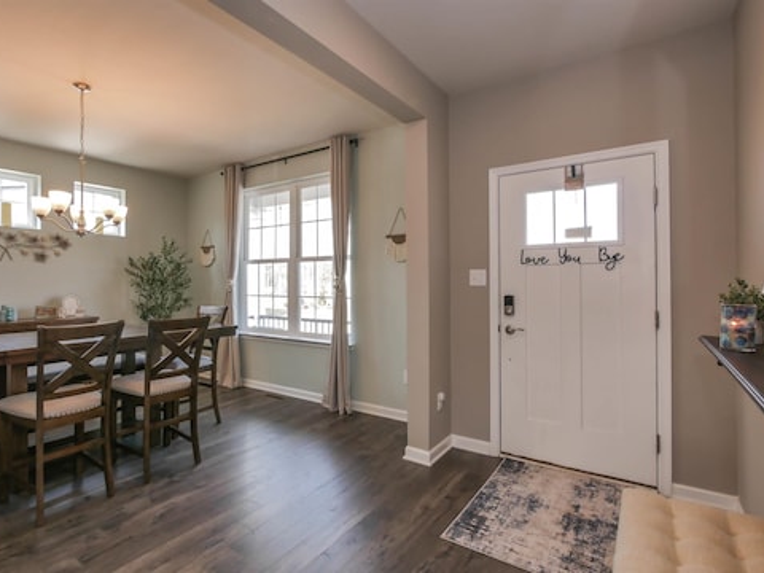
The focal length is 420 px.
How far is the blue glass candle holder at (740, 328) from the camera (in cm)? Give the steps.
Edges: (738, 304), (738, 351)
Actual size ≈ 16.9 cm
Size in the image = 351 − 304 = 47 px
Distance from the camera = focal length × actual size / size in the image = 420 × 16.9 / 47 = 151.0 cm
